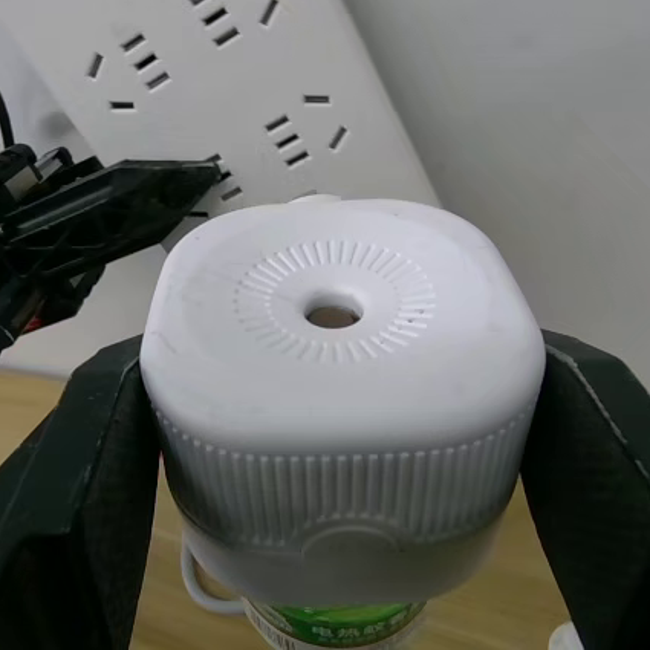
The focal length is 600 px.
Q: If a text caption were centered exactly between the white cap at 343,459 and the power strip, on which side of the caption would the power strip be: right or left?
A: left
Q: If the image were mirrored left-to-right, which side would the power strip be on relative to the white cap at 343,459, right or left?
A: right
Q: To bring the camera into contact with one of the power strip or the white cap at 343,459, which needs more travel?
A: the power strip
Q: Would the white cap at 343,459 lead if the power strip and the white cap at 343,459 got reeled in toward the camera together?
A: yes
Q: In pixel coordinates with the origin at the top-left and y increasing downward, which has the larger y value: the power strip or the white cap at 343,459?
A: the white cap
